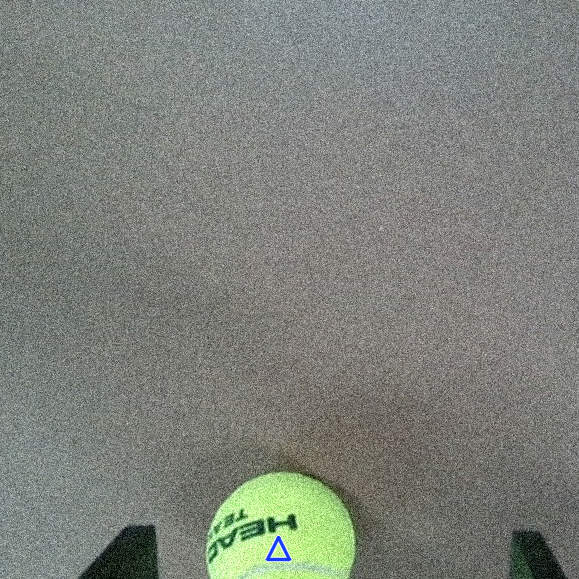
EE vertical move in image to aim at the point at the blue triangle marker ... down
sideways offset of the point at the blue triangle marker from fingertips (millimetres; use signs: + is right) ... -29
